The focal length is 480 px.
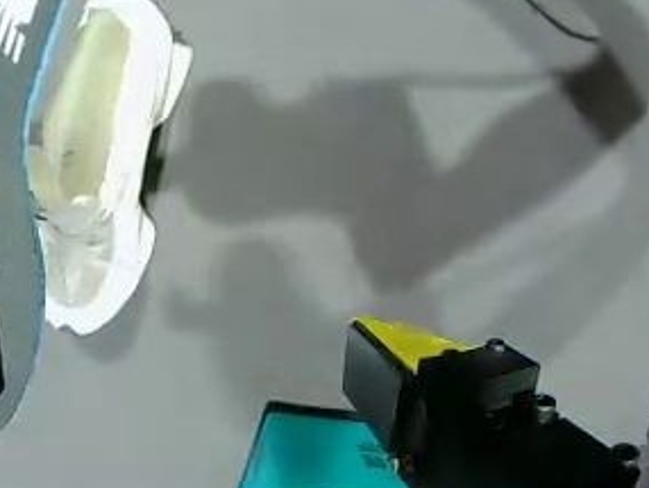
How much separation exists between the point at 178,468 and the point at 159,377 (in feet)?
0.370

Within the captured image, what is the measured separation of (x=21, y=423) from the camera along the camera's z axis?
41.8cm

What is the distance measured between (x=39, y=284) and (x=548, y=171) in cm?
49.7

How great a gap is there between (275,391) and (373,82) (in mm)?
312

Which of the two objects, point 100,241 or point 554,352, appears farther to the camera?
point 554,352

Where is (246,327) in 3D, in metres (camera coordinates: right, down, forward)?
(-0.071, 0.080, 0.448)

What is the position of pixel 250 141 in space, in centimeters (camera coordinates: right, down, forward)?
(-6.6, -9.2, 42.3)

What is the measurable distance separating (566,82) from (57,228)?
540 mm

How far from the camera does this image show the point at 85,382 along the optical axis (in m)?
0.425

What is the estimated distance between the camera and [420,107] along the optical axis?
17.85 inches

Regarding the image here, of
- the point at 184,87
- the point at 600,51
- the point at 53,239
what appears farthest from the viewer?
the point at 600,51

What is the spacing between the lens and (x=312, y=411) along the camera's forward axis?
0.474 m

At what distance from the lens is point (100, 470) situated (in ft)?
1.453

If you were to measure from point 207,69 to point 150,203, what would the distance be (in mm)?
134

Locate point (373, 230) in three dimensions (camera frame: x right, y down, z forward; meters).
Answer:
(0.047, -0.012, 0.459)

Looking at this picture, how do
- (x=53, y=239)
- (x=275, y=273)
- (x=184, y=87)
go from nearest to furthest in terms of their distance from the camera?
1. (x=53, y=239)
2. (x=184, y=87)
3. (x=275, y=273)

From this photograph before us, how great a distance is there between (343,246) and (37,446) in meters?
0.388

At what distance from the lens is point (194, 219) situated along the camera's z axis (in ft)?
1.389

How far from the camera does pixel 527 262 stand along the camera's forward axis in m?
0.504

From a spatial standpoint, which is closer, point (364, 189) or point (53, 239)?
point (53, 239)

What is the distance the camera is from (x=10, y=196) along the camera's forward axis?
0.178m

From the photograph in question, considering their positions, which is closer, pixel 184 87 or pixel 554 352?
pixel 184 87

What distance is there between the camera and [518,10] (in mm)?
465
